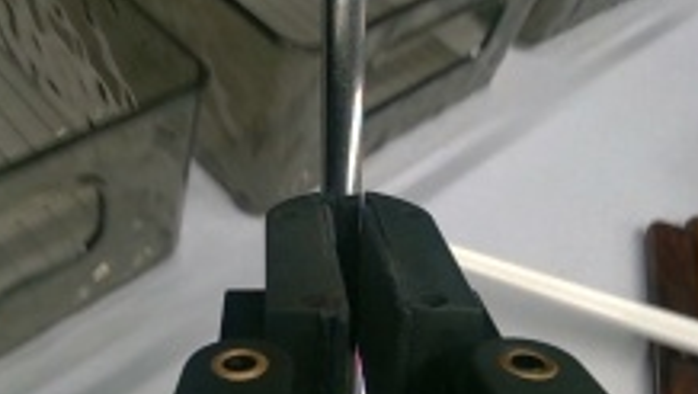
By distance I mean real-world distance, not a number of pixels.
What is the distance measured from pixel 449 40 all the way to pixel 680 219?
0.13 m

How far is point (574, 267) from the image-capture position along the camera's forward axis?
0.28 meters

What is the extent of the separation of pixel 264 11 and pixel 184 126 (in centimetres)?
16.0

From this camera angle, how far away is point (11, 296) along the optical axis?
174 millimetres

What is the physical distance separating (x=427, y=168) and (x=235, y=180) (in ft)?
0.28

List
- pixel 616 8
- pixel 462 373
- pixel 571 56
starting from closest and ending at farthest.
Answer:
pixel 462 373, pixel 571 56, pixel 616 8

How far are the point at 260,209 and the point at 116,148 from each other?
3.46 inches

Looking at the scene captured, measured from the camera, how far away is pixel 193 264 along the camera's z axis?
0.758ft

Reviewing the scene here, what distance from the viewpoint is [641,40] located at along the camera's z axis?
1.302ft

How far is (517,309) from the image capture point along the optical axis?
0.26m

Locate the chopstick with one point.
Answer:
[344, 33]

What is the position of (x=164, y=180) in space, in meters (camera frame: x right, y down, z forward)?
(-0.052, -0.005, 0.193)

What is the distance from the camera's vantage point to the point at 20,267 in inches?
6.67

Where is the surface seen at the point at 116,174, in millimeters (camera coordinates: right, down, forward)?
(-60, -6, 174)

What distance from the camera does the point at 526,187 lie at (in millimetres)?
297

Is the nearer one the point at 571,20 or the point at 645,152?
the point at 645,152

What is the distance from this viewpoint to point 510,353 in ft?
0.25
